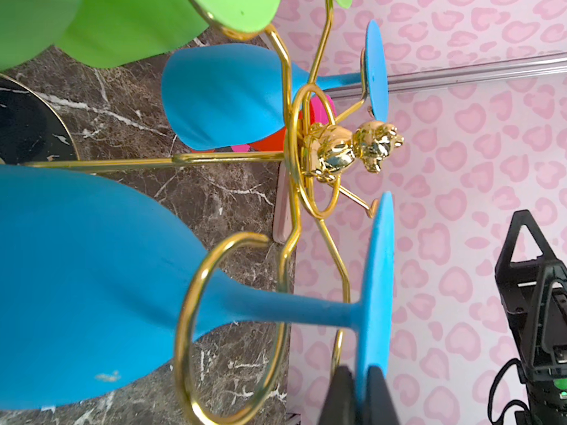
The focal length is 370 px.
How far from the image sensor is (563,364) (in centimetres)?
26.2

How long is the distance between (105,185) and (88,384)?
0.195 feet

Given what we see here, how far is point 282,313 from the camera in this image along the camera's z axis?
10.2 centimetres

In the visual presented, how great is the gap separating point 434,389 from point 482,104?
61.0 centimetres

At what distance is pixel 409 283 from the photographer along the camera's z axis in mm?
824

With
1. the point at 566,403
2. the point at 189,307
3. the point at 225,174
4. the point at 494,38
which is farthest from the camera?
the point at 494,38

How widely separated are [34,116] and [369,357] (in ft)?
1.22

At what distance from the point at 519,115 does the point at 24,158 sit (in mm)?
873

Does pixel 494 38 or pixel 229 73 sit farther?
pixel 494 38

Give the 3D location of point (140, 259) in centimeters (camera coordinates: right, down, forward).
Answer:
(-4.2, 1.3, 12.9)

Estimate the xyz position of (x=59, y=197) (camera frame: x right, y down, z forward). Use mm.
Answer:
(-69, -6, 135)

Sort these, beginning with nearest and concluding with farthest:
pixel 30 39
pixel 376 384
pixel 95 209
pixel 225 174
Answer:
pixel 376 384 → pixel 95 209 → pixel 30 39 → pixel 225 174

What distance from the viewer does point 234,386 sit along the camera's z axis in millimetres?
654

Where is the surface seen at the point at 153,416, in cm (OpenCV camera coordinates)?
(-14.5, 22.4, 50.6)

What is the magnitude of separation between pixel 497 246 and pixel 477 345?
0.20m

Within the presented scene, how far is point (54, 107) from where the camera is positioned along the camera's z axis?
15.55 inches

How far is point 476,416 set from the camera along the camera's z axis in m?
0.72

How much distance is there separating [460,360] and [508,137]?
0.47m

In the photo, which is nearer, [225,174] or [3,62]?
[3,62]

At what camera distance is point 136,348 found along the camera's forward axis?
0.13 meters

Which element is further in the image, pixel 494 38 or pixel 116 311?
pixel 494 38

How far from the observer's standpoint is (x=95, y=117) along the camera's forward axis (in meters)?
0.43

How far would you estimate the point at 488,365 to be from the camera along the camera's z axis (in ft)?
2.38
